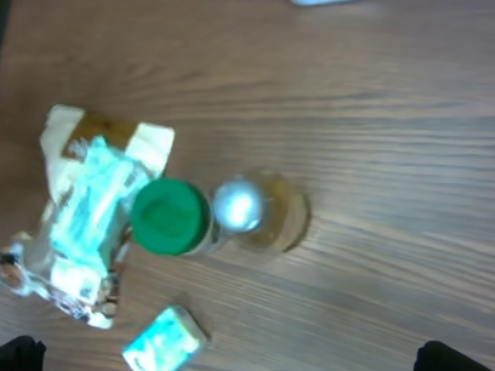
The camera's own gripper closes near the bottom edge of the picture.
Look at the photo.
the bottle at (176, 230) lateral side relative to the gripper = Left
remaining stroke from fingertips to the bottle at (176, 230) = 8.7 in
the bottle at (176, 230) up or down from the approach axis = Down
